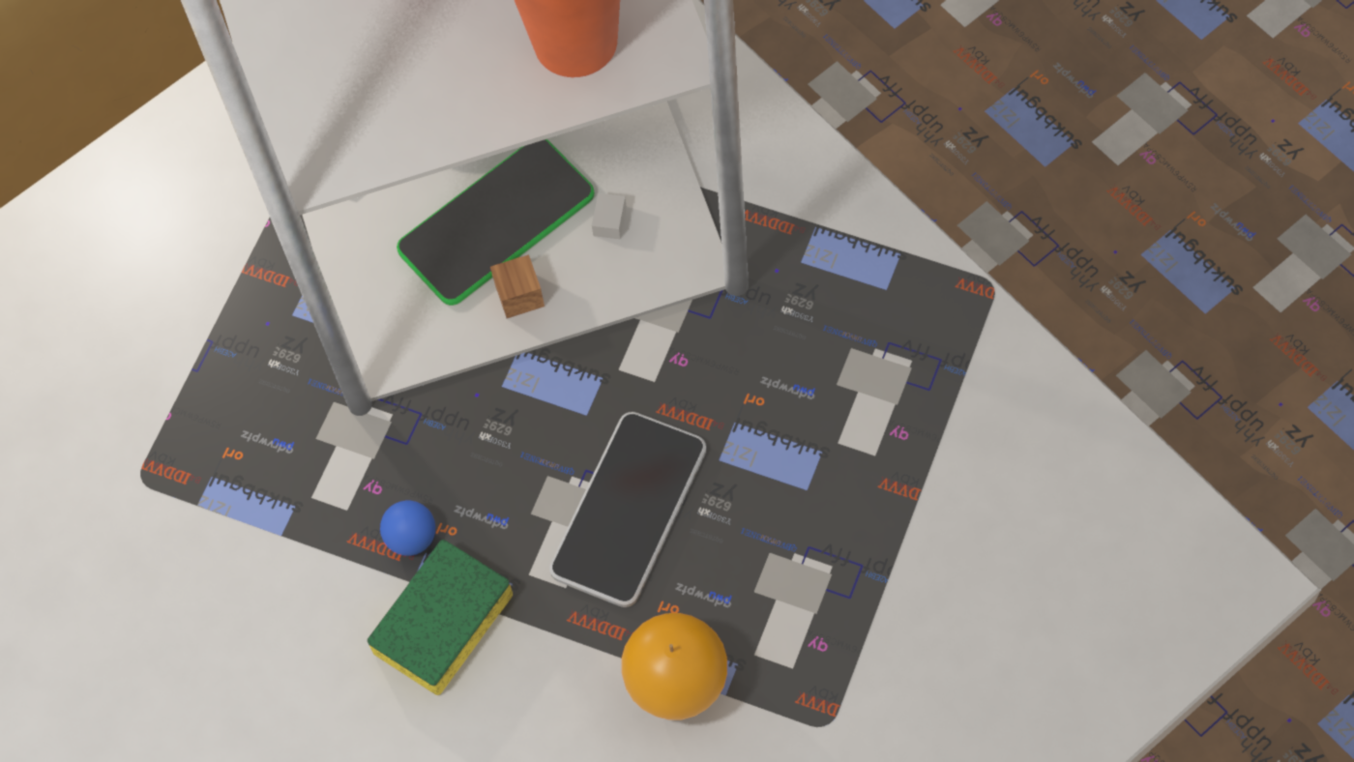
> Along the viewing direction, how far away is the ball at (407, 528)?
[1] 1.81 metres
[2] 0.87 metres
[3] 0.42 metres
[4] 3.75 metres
1
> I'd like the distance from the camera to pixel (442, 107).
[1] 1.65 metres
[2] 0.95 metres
1
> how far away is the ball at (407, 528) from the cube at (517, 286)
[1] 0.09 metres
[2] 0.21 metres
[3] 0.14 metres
2
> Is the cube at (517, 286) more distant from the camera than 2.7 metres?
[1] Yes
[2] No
2
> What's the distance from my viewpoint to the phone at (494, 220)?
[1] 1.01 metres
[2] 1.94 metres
2
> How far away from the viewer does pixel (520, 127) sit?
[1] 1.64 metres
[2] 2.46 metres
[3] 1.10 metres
1
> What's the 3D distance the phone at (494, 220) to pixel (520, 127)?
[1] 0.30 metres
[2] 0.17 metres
1
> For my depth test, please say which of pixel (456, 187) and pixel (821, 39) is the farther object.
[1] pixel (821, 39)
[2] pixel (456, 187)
1
